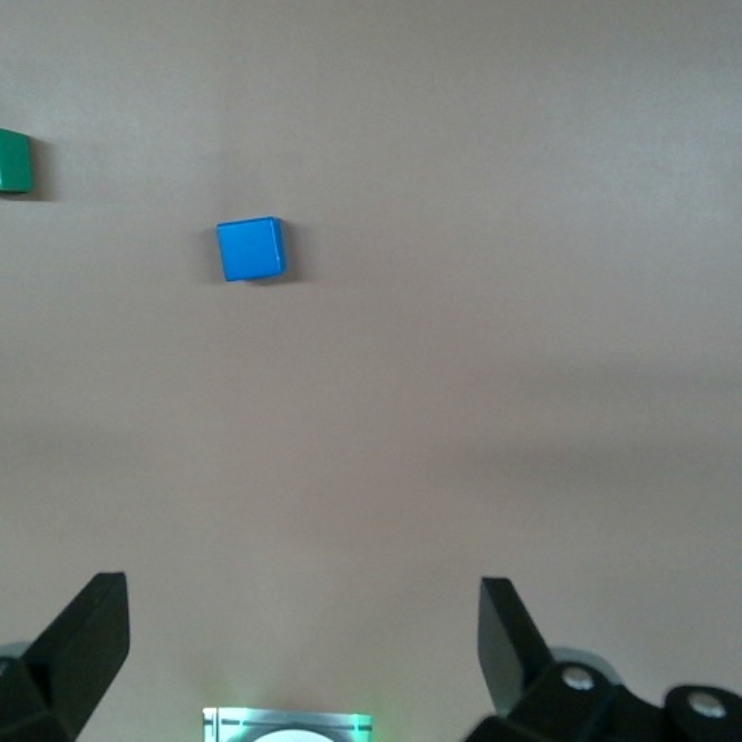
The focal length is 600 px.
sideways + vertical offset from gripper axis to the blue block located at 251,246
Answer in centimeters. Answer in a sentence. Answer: The gripper should go 7.0 centimeters to the left and 12.7 centimeters up.
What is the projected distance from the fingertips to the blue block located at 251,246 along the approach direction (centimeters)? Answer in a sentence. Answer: The forward distance from the fingertips along the approach axis to the blue block located at 251,246 is 36.5 centimeters.
